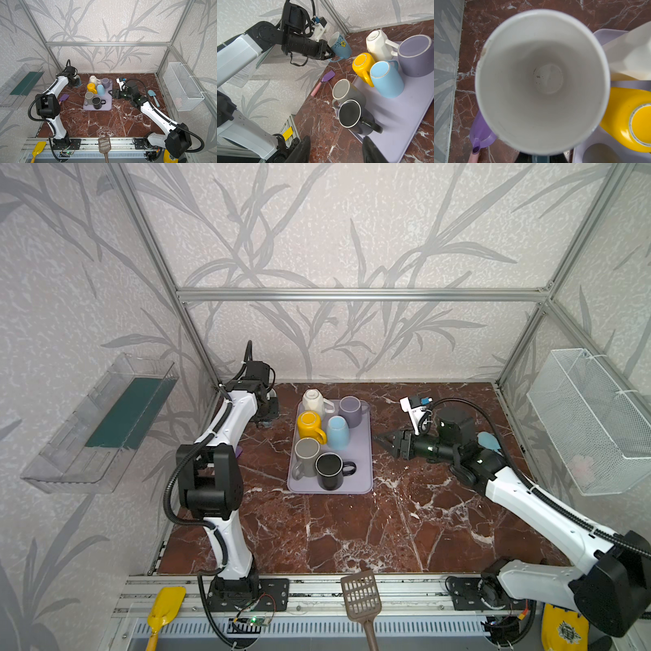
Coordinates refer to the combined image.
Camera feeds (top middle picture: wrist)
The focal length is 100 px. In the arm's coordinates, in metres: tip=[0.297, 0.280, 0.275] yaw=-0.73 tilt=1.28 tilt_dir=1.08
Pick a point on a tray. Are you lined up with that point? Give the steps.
Tray: pixel (411, 116)
Where the gripper would land if lowered vertically: (401, 162)
Gap right in the image ≈ 0.066 m
Gap up in the image ≈ 0.091 m
Image right, in the arm's axes = (cos(yaw), sin(yaw)) = (cos(-0.73), sin(-0.73)) = (0.745, -0.667)
Image up, in the arm's axes = (-sin(yaw), cos(yaw)) = (0.667, 0.745)
Move = gap right · image right + gap up · image up = 0.066 · (0.745, -0.667) + 0.091 · (0.667, 0.745) = (0.110, 0.024) m
New position = tip + move = (0.297, 0.280) + (0.110, 0.024) = (0.407, 0.304) m
Length of the move = √(0.110² + 0.024²) = 0.113 m
Lined up (within 0.02 m)? 0.113 ≥ 0.02, so no
